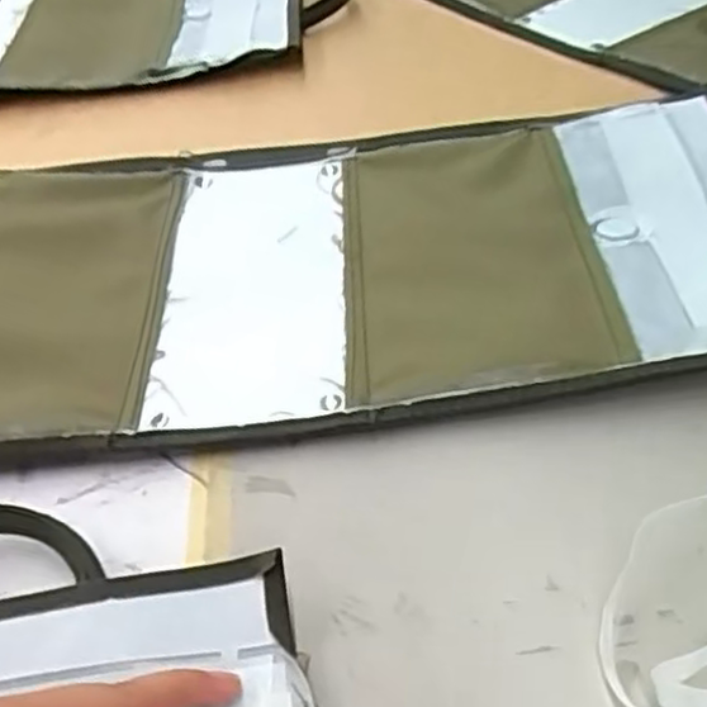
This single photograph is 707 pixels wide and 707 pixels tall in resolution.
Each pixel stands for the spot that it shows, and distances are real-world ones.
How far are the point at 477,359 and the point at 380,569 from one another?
0.10 metres

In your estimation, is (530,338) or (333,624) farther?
(530,338)

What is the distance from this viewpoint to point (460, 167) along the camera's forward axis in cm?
50.5

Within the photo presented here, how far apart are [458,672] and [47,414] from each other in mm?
208

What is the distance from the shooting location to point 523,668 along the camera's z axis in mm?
279

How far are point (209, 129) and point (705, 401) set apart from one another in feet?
1.44

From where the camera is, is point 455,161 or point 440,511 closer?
point 440,511

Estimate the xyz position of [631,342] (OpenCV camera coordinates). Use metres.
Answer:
(0.117, -0.004, 0.360)

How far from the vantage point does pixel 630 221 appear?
443 millimetres

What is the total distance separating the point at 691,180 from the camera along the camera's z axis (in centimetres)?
45.0

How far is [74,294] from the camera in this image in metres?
0.46

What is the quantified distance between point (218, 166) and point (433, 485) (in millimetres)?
288

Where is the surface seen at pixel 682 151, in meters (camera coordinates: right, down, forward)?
(0.176, -0.106, 0.470)

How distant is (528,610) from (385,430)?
104 millimetres

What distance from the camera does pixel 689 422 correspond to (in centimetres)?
34.2

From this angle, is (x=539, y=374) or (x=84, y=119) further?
(x=84, y=119)

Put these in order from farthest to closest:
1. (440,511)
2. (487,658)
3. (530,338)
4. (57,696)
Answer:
(530,338), (440,511), (487,658), (57,696)

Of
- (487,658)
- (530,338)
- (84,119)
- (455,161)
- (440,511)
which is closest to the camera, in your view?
(487,658)

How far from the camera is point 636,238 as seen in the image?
1.410 feet

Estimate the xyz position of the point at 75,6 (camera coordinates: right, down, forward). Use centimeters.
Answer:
(-24.9, -31.0, 86.8)

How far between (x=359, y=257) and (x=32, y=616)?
0.24 m

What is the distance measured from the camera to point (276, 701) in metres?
0.27

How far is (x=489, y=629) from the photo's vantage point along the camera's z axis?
11.48 inches
